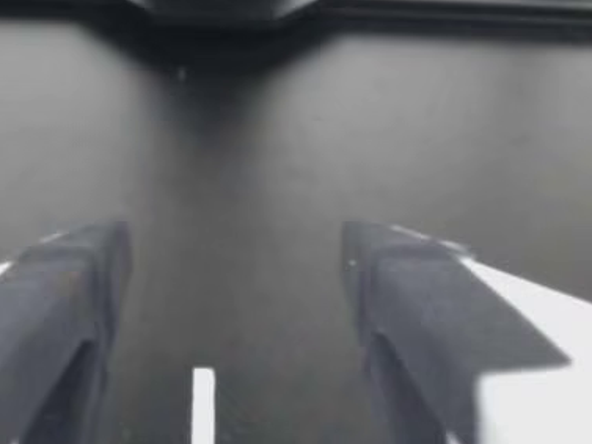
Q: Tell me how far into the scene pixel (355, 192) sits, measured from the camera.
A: Looks like 561 mm.
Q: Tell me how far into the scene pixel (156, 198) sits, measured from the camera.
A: Looks like 540 mm.
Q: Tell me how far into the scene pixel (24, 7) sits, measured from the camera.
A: Looks like 663 mm.
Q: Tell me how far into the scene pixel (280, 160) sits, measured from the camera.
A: Looks like 574 mm.
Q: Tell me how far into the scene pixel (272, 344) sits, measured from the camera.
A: Looks like 476 mm.
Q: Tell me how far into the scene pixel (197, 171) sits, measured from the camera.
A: Looks like 559 mm.
